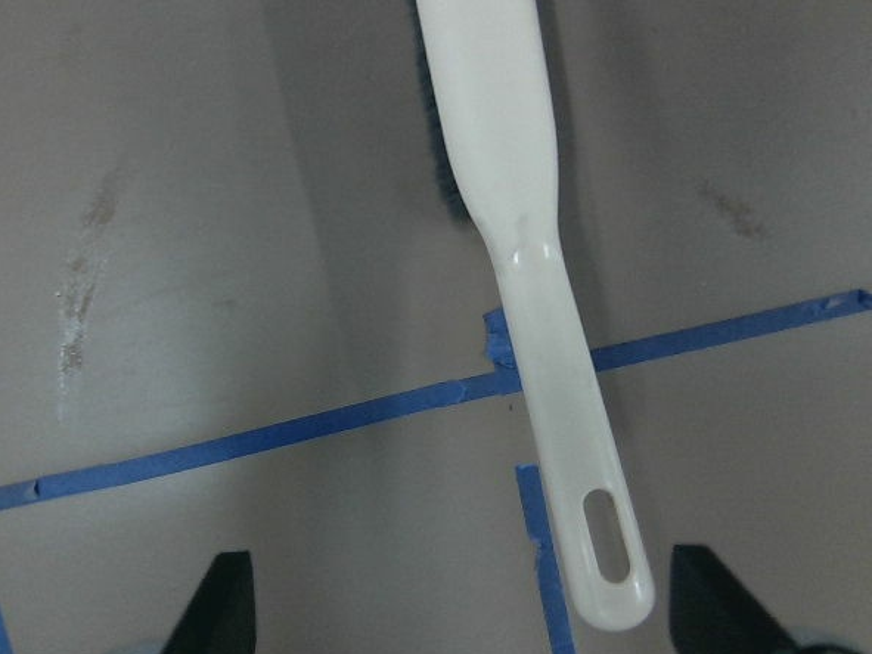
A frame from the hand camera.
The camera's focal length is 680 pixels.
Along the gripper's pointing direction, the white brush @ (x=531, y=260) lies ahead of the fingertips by 2.8 inches.
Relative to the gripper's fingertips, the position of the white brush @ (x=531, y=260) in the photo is higher.
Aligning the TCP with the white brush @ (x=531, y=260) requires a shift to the right.
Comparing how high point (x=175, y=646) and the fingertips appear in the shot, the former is lower.
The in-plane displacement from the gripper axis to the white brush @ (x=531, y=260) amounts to 1.1 inches right and 2.7 inches up.
